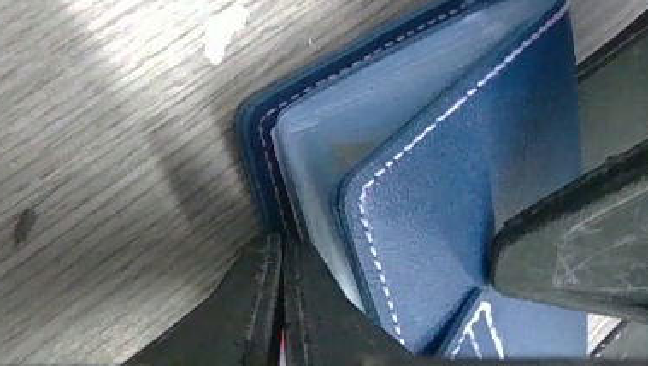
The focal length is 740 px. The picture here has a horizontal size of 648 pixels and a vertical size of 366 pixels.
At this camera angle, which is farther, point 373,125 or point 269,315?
point 373,125

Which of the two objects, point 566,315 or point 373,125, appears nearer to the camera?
point 373,125

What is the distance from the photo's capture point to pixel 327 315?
10.0 centimetres

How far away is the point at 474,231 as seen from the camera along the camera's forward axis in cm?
15.6

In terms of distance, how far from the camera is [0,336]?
0.12 metres

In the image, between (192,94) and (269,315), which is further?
(192,94)

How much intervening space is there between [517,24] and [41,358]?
0.366ft

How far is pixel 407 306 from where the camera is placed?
0.15m

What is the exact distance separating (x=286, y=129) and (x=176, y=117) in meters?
0.02

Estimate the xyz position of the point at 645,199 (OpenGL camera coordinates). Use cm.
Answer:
(5.5, -0.3, -13.0)

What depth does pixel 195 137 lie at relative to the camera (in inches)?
5.15

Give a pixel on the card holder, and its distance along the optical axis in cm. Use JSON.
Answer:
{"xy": [455, 178], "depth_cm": 14.7}

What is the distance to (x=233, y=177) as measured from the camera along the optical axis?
0.14 m

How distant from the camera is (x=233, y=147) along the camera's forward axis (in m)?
0.14

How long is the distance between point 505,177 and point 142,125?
7.7 cm

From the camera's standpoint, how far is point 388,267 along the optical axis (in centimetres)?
14.3

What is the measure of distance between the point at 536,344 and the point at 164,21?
0.12m

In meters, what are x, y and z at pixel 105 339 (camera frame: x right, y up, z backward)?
(-0.040, -0.029, -0.135)
